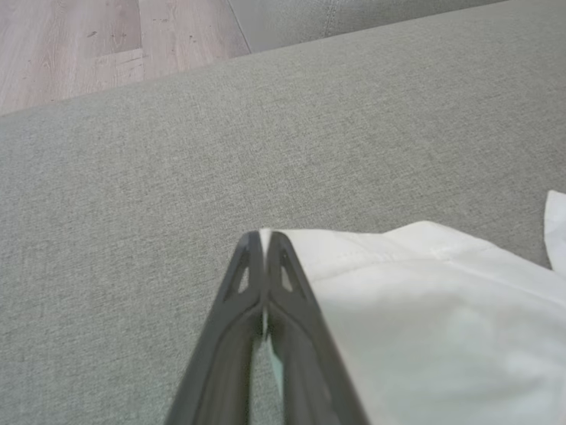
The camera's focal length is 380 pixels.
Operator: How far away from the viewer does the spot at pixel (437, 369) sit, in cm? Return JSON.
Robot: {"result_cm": 12.5}
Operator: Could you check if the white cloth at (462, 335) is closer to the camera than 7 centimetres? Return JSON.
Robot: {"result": false}
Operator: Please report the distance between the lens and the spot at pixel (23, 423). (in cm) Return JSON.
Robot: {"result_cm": 14.6}
